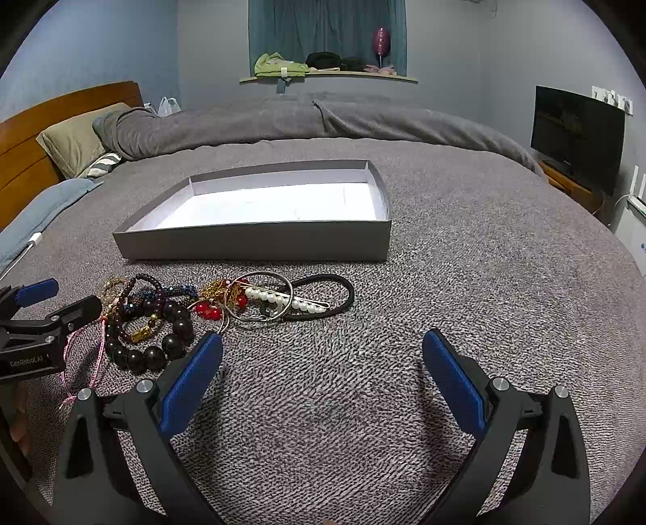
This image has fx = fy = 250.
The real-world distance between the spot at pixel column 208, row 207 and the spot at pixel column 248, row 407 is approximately 0.291m.
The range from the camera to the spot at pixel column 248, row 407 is 0.104m.
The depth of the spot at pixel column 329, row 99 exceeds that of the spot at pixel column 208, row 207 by 0.683m.
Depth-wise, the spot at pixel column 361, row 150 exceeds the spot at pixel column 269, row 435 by 0.433m.
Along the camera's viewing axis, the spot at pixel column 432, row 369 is 0.098m out.
